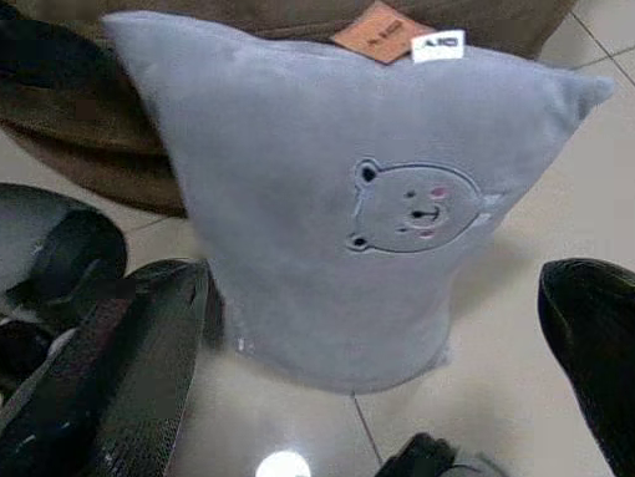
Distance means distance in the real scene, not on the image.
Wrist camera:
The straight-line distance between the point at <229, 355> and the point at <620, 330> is 54.9cm.
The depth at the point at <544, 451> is 52.4cm.
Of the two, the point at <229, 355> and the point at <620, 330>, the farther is the point at <229, 355>.
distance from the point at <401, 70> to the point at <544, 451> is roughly 44.7cm
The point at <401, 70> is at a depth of 26.9cm.
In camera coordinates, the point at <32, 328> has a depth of 41.0cm.
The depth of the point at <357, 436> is 54.6cm.
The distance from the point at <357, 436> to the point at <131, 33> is 44.3cm.
